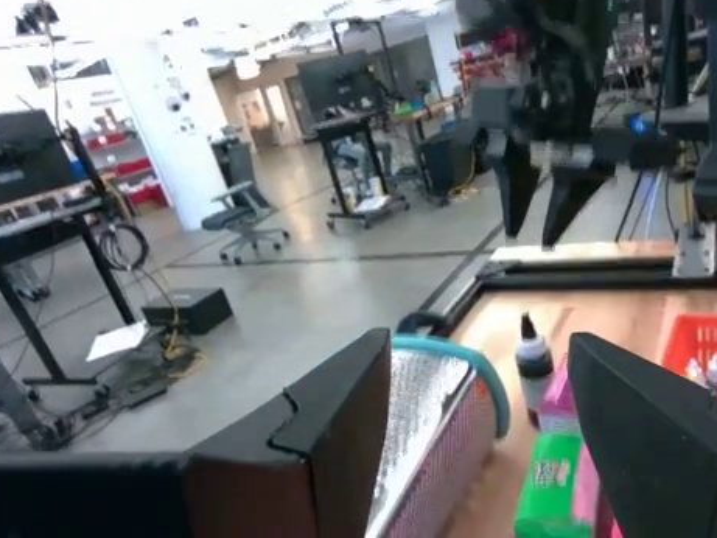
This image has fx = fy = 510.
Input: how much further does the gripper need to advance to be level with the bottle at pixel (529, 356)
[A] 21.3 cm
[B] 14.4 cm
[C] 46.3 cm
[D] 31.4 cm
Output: D
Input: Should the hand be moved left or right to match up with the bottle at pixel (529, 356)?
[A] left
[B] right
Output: B
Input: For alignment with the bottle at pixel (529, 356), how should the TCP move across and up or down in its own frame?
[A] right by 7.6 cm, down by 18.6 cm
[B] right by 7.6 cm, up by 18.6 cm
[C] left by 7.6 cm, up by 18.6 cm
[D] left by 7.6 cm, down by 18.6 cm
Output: A
